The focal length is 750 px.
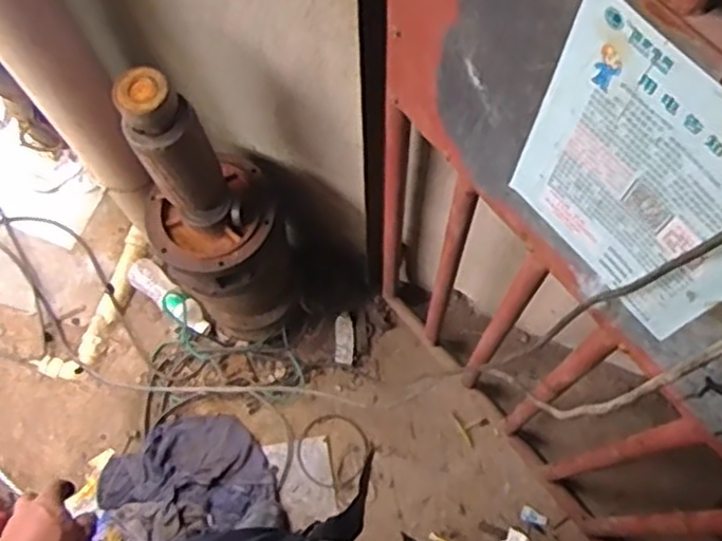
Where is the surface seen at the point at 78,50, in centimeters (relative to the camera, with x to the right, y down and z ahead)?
(-41.2, -32.2, 109.6)

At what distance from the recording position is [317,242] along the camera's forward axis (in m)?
1.492

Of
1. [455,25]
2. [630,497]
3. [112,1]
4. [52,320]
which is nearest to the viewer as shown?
[455,25]

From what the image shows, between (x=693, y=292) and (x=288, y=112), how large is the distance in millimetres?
725

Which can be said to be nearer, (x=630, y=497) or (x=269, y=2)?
(x=269, y=2)

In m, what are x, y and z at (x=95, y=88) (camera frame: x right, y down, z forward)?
(-0.407, -0.280, 1.150)

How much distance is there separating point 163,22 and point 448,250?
20.43 inches

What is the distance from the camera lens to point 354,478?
1513 millimetres

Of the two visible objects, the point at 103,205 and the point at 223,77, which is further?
the point at 103,205

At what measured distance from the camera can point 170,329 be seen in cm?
161.8

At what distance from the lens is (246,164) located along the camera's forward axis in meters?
1.314

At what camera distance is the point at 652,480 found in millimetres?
1442

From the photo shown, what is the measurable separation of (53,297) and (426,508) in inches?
36.47

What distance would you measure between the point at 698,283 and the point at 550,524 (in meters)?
1.000

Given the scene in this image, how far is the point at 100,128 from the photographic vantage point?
119.7 cm

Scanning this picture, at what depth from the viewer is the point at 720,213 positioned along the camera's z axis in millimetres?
511

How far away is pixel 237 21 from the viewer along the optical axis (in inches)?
38.38

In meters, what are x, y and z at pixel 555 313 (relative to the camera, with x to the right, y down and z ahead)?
(0.370, 0.082, 1.417)

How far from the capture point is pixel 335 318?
5.277 ft

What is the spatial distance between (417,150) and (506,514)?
0.804m

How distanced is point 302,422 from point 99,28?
2.773 ft

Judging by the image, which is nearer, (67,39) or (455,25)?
(455,25)

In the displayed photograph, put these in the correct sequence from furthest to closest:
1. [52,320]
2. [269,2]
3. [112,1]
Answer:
[52,320], [112,1], [269,2]
